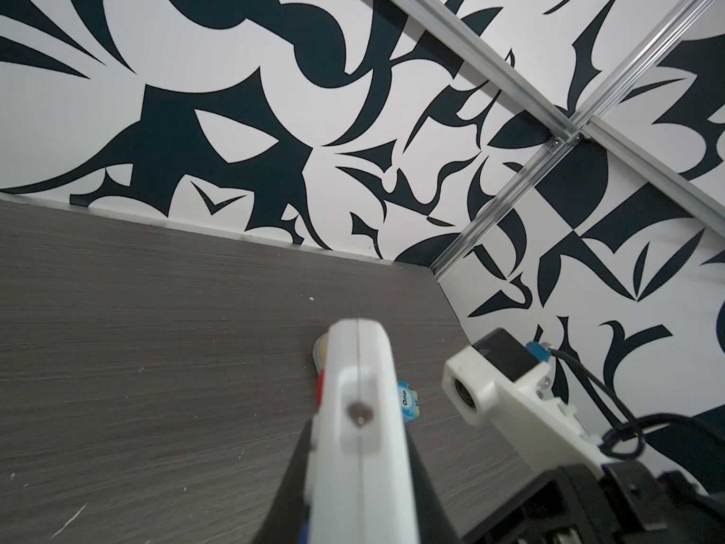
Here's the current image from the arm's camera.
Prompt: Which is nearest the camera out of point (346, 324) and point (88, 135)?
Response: Point (346, 324).

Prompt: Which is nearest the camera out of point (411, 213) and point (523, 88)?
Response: Point (523, 88).

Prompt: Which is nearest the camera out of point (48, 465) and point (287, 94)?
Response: Point (48, 465).

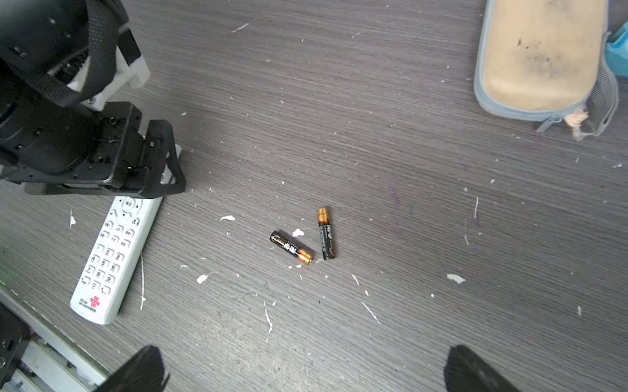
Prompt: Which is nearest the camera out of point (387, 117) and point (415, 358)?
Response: Point (415, 358).

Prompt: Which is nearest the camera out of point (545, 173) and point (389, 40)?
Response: Point (545, 173).

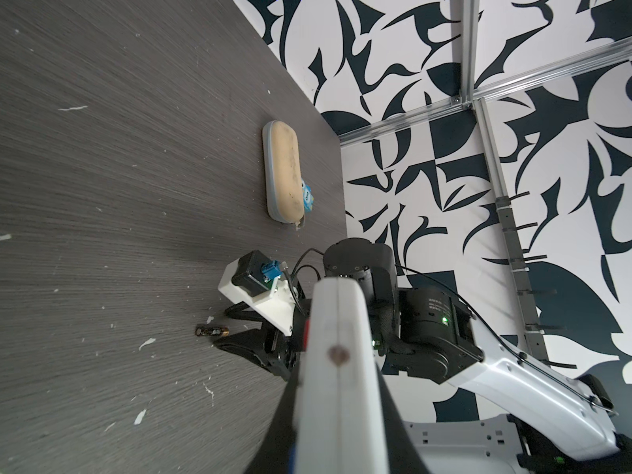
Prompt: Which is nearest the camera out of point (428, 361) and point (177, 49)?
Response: Point (428, 361).

